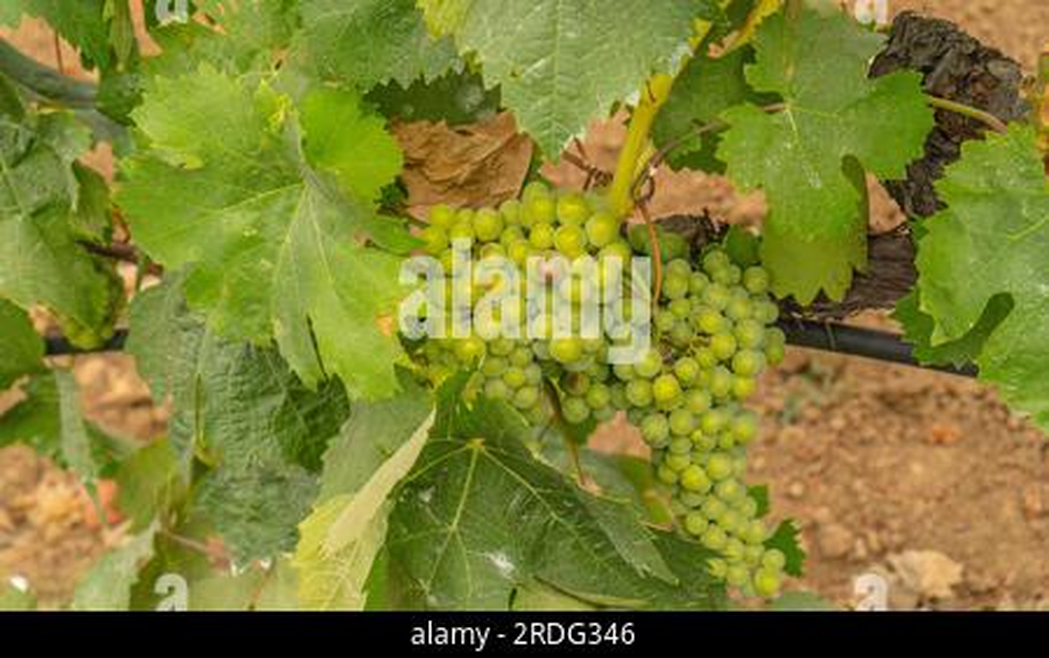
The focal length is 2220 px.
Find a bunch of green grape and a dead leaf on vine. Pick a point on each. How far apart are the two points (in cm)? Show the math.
Bunch of green grape: pixel (649, 386), depth ≈ 104.9 cm
Dead leaf on vine: pixel (462, 162), depth ≈ 109.8 cm
Gap across the image ≈ 14.1 cm
Depth gap = 109.8 - 104.9 = 4.9 cm
Straight-line distance = sqrt(gap across the image^2 + depth gap^2) = sqrt(14.1^2 + 4.9^2) = 14.9 cm
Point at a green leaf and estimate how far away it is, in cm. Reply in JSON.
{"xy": [521, 526], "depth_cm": 108.9}
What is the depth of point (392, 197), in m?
1.102
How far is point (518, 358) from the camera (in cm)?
103.5
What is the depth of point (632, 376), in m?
1.047
